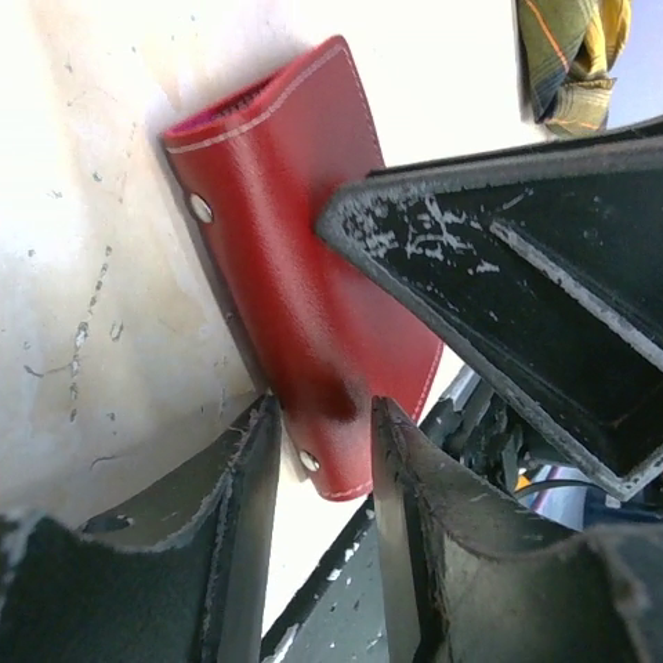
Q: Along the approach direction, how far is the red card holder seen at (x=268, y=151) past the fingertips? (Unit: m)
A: Estimated 0.025 m.
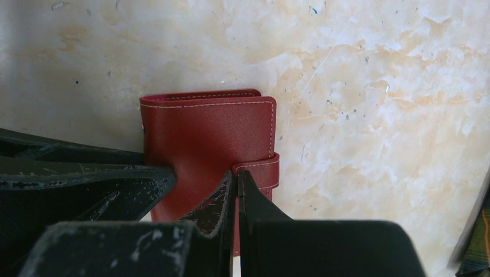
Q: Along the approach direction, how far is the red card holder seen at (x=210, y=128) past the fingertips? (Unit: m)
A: Estimated 0.015 m.
